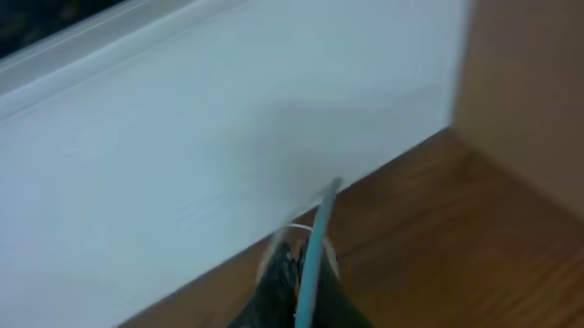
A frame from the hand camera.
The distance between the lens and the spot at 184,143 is 32 cm.
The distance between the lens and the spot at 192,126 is 32 cm.
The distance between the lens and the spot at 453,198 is 47 cm.
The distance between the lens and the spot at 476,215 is 44 cm.
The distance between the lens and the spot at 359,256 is 45 cm.
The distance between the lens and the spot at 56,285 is 36 cm.
